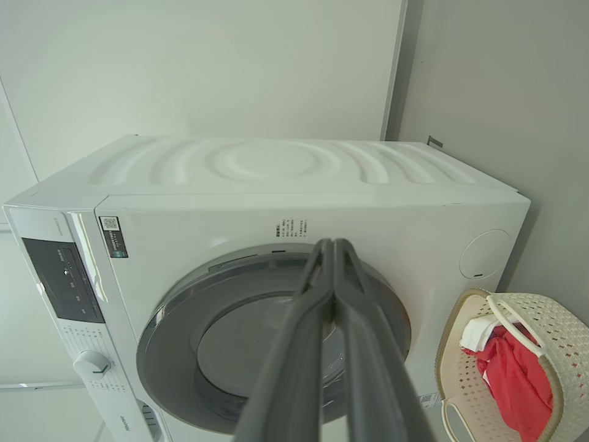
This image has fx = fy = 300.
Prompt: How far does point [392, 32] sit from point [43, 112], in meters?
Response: Somewhere around 0.811 meters.

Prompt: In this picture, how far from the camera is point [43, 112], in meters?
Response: About 0.702 meters from the camera.

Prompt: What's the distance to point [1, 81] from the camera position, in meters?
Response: 0.672 meters, roughly.

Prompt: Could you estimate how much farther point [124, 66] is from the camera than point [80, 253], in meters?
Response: 0.347 meters farther.

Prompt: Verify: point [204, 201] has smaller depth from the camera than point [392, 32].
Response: Yes

